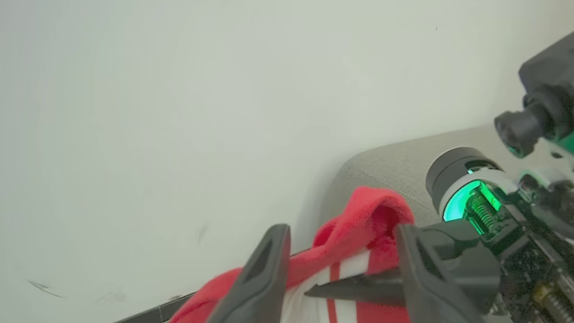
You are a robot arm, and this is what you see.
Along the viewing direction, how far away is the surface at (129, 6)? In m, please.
0.494 metres
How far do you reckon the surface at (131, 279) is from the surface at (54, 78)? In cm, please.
36.1 centimetres
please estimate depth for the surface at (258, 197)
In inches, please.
28.7 inches
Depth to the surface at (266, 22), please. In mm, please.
588 millimetres
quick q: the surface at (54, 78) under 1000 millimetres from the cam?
Yes
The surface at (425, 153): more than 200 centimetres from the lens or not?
No
